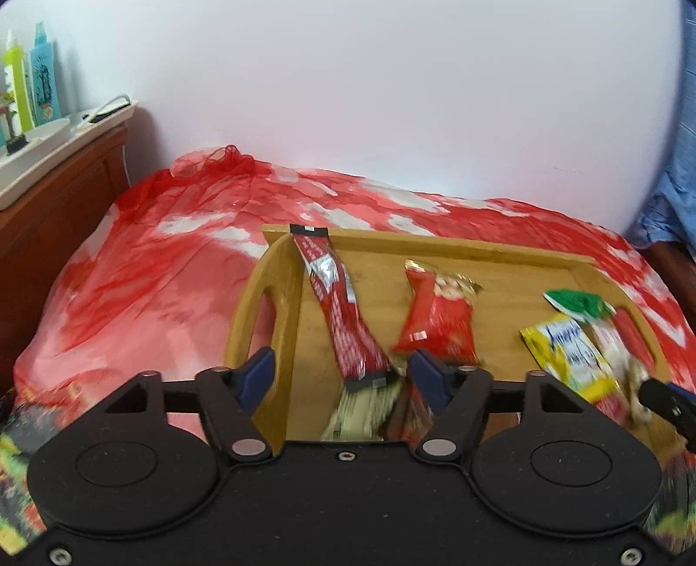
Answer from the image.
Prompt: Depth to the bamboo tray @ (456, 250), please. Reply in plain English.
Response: The bamboo tray @ (456, 250) sits 11.8 inches from the camera.

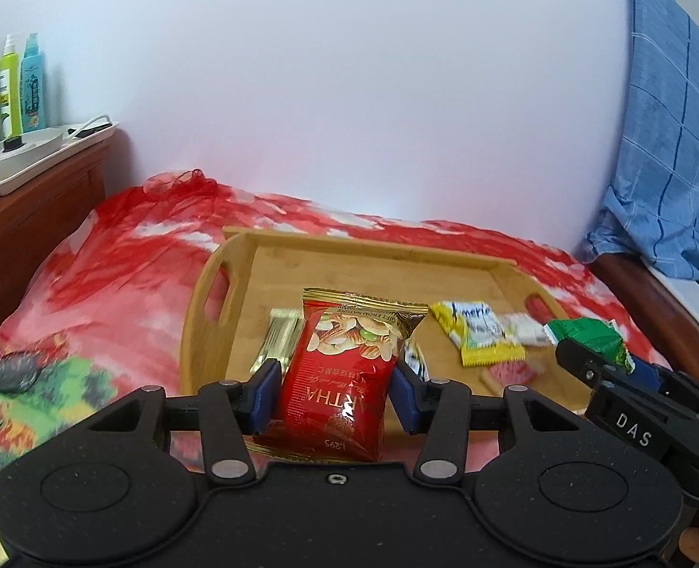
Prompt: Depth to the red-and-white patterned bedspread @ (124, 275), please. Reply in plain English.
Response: The red-and-white patterned bedspread @ (124, 275) sits 13.2 inches from the camera.

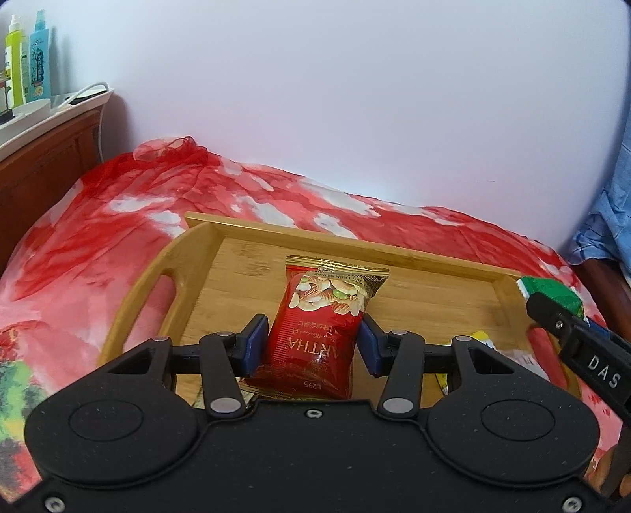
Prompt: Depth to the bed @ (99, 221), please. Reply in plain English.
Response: The bed @ (99, 221) sits 11.3 inches from the camera.

